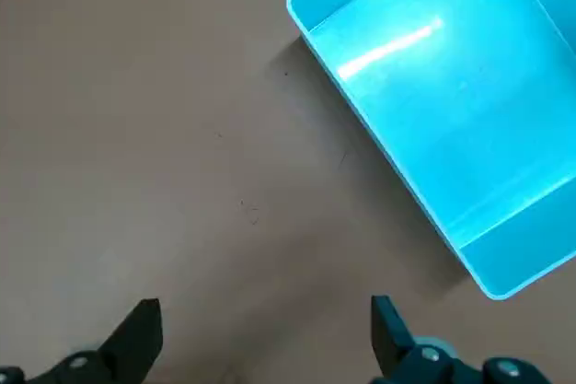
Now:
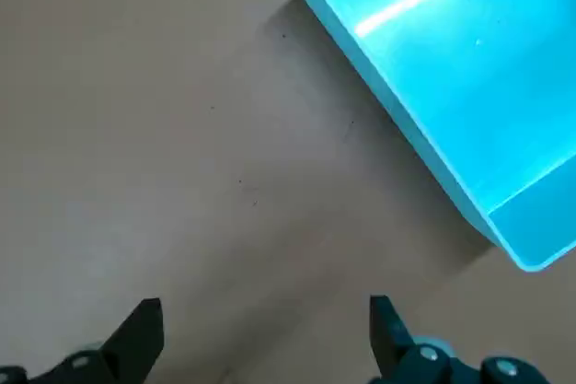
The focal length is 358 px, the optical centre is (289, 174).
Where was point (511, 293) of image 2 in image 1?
[489, 319]
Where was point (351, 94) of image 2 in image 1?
[345, 128]
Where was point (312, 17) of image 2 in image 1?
[312, 58]
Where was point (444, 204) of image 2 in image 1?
[428, 233]
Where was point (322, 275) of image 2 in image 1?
[313, 293]
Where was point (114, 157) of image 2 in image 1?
[129, 176]
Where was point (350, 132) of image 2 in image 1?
[343, 163]
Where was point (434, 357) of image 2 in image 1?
on the gripper
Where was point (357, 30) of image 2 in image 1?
[352, 72]
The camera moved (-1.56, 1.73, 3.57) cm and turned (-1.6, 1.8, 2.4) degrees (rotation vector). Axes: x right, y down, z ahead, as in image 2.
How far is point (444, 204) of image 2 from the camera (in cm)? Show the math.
Same point in image 1: (428, 233)
Lens distortion: small
With the camera's turn undone = (428, 233) rotated by (1.6, -1.8, -2.4) degrees = (417, 217)
Parallax in x = 417 - 444 = -27 px
Pixels from centre = 417 - 289 = 128 px
Depth = (focal length * move right - pixels from centre * move ahead) / parallax = (358 * (-1.56) - 128 * 3.57) / (-27) = (-558.48 - 456.96) / (-27) = -1015.44 / (-27) = 37.6 cm
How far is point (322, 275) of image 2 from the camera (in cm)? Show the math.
Same point in image 1: (313, 293)
Lens distortion: small
With the camera's turn undone = (313, 293) rotated by (1.6, -1.8, -2.4) degrees = (306, 281)
Parallax in x = 306 - 322 = -16 px
Pixels from centre = 306 - 289 = 17 px
Depth = (focal length * move right - pixels from centre * move ahead) / parallax = (358 * (-1.56) - 17 * 3.57) / (-16) = (-558.48 - 60.69) / (-16) = -619.17 / (-16) = 38.7 cm
